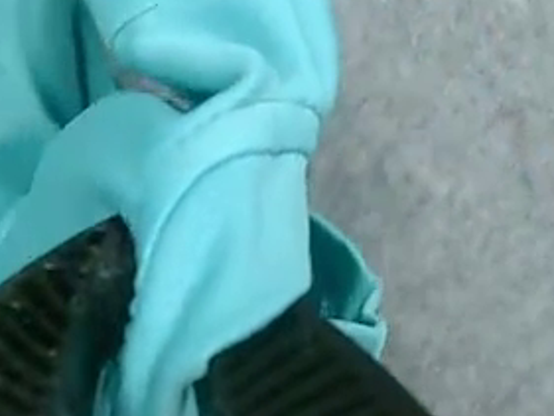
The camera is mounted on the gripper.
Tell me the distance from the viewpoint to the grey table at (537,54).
about 16.3 inches
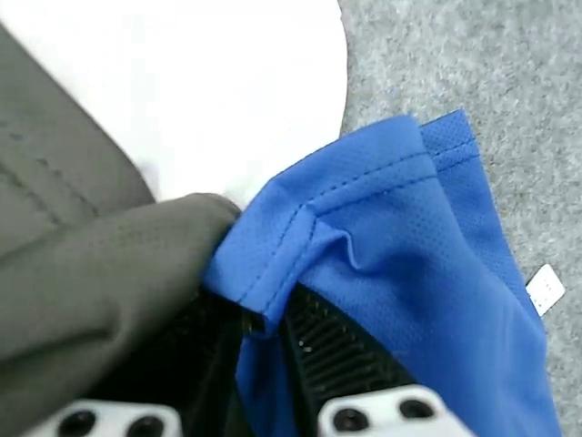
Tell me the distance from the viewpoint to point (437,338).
about 4.8 inches
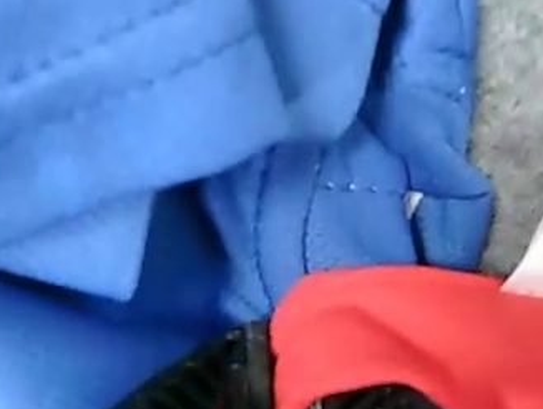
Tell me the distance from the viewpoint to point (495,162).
about 5.0 inches
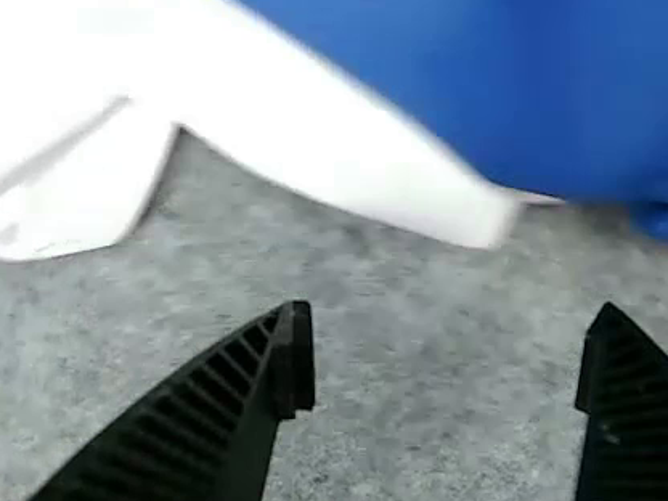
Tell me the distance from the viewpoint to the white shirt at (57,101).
about 5.8 inches
